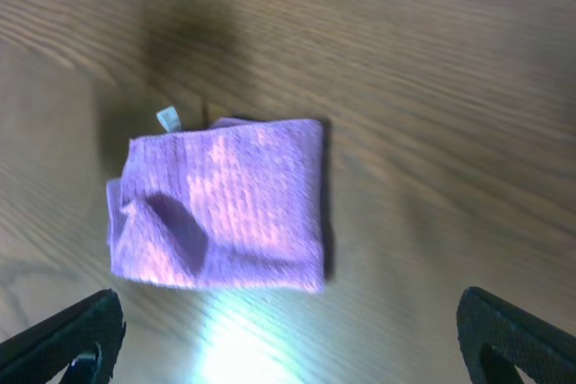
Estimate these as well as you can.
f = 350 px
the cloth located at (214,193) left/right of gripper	left
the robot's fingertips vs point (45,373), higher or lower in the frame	higher
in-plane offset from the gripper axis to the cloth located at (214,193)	left: 0.052m, then down: 0.037m
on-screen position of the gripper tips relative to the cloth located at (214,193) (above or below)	below
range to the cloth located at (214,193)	0.256m
